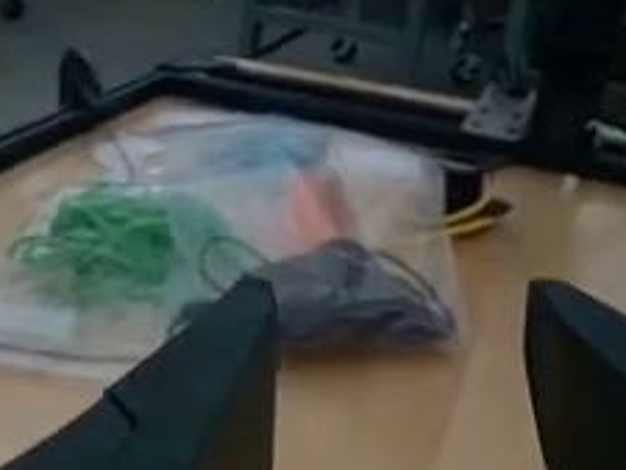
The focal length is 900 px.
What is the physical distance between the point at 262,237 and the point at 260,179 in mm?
74

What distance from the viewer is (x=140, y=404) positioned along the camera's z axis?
75mm

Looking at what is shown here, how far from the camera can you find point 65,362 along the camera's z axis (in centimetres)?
43.0

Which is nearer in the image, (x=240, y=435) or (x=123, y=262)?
(x=240, y=435)

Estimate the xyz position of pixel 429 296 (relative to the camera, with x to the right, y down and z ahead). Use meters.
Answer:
(0.065, 0.033, 0.502)

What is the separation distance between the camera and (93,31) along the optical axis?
3905 millimetres

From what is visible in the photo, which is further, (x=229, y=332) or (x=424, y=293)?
(x=424, y=293)

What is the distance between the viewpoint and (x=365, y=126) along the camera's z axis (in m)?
0.80

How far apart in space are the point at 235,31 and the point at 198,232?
3794mm

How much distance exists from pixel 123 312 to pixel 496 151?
40.2cm

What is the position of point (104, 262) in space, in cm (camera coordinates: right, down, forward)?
(-11.4, 1.4, 49.7)

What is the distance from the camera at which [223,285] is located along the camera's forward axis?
1.565ft

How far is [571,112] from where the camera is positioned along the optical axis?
0.74 metres

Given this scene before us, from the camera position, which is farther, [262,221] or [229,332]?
[262,221]

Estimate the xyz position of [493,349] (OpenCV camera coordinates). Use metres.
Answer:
(0.095, 0.059, 0.479)

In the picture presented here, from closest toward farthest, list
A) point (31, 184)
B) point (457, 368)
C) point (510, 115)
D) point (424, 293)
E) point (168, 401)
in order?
1. point (168, 401)
2. point (457, 368)
3. point (424, 293)
4. point (31, 184)
5. point (510, 115)

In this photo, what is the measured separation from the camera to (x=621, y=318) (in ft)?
0.32

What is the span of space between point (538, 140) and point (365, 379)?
38.3 centimetres

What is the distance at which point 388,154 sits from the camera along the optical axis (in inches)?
27.32

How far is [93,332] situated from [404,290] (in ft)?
0.53

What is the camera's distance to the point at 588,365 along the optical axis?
8.7 cm

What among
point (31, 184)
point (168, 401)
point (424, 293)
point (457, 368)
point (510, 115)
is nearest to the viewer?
point (168, 401)

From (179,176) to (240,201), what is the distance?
10.5cm
